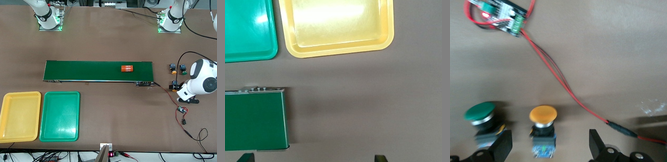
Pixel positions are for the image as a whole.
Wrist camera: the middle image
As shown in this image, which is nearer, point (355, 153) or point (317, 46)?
point (317, 46)

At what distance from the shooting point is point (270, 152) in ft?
1.919

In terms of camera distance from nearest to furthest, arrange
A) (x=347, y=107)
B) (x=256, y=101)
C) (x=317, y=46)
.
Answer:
1. (x=256, y=101)
2. (x=317, y=46)
3. (x=347, y=107)

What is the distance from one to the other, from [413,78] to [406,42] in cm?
9.7

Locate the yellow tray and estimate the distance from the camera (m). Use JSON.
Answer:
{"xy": [334, 7], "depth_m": 0.505}

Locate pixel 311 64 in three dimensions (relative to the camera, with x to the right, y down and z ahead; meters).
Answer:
(-0.059, -0.042, 0.534)

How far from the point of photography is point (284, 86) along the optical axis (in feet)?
1.787

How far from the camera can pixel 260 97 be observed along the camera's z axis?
0.481 meters

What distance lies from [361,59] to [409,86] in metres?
0.152

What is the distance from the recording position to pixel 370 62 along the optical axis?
0.536 metres

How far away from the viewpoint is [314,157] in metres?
0.591

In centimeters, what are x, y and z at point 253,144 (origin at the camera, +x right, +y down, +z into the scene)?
(-20.1, 16.1, 50.1)

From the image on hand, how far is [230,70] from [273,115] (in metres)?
0.174

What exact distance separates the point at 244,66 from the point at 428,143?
0.559 m

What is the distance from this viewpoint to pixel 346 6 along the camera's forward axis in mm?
505

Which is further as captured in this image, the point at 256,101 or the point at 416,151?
the point at 416,151

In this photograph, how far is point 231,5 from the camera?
500mm

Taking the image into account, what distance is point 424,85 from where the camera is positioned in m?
0.552
